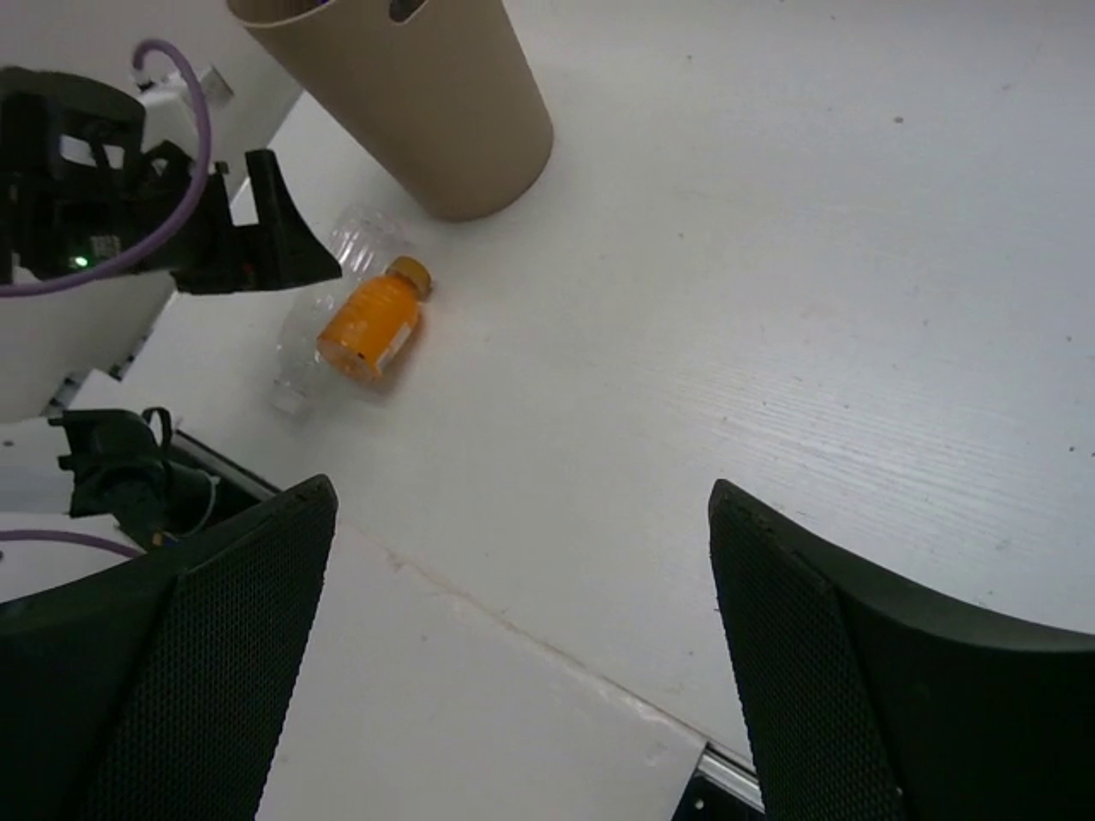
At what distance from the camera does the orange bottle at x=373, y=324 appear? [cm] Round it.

Somewhere near 58 cm.

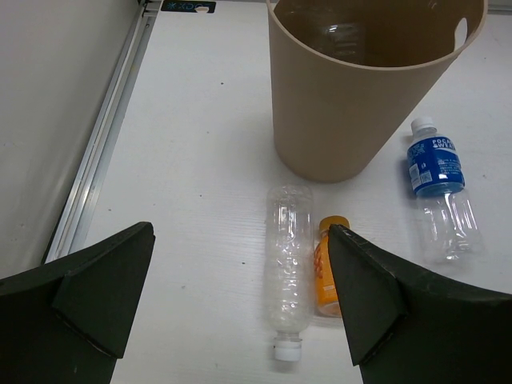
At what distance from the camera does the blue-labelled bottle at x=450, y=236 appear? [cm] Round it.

Somewhere near 43 cm.

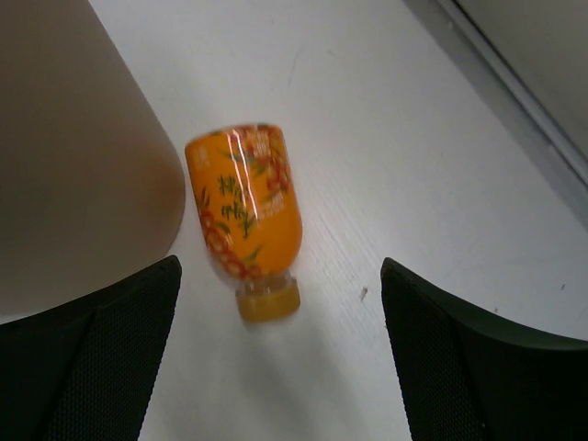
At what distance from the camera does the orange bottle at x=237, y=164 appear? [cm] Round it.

Somewhere near 20 cm.

